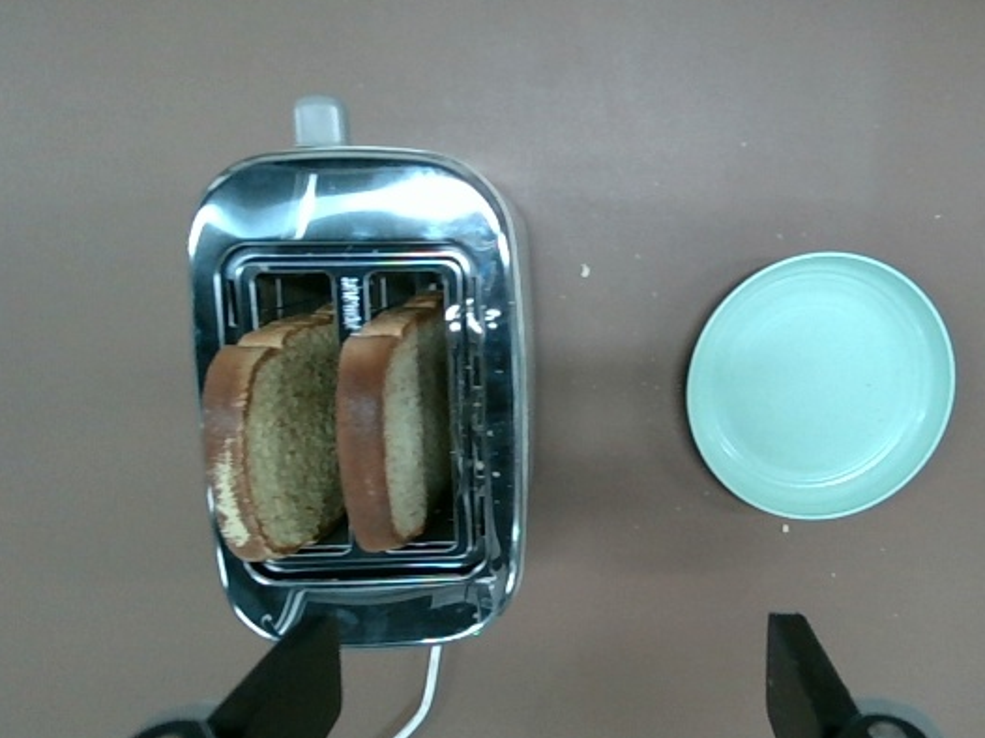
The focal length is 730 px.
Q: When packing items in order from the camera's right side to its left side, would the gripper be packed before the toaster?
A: yes
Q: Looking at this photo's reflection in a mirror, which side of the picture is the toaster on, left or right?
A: right
